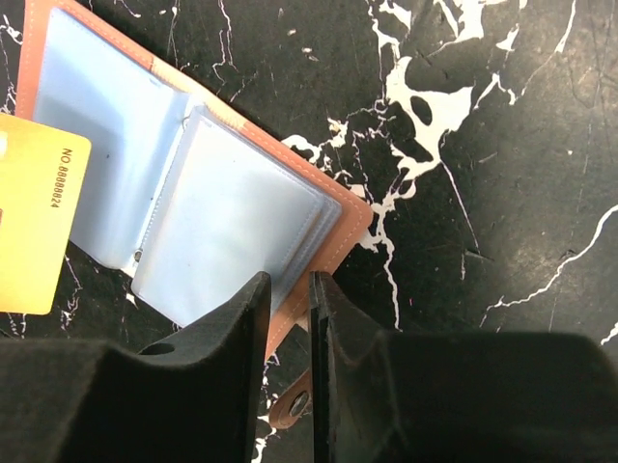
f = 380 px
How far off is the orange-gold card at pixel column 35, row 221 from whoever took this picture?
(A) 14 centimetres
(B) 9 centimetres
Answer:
(A)
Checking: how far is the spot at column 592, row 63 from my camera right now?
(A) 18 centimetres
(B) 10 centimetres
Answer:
(B)
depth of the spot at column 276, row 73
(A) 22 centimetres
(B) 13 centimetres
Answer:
(B)
